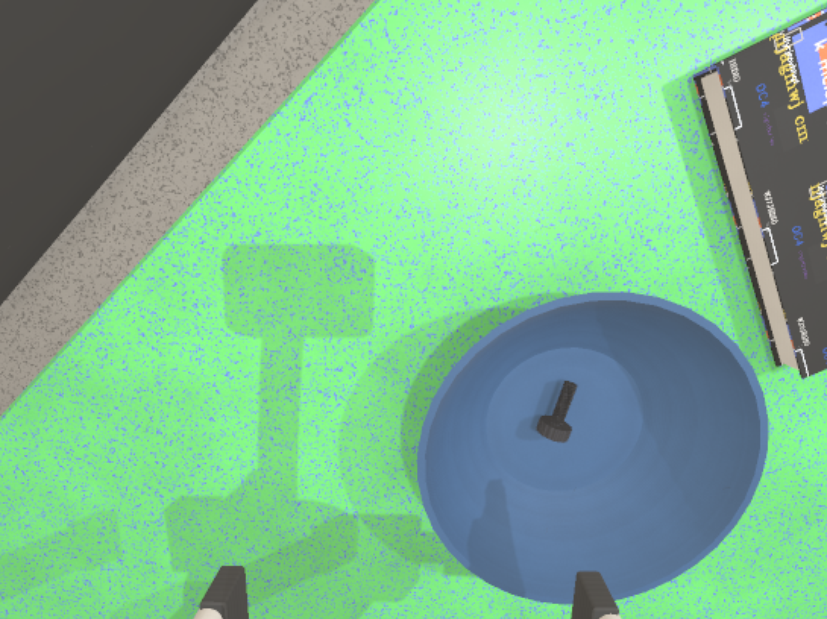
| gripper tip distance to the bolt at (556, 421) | 10 centimeters |
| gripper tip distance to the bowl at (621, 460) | 13 centimeters |
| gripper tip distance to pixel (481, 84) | 18 centimeters |
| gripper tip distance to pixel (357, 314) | 11 centimeters |
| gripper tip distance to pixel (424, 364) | 10 centimeters |
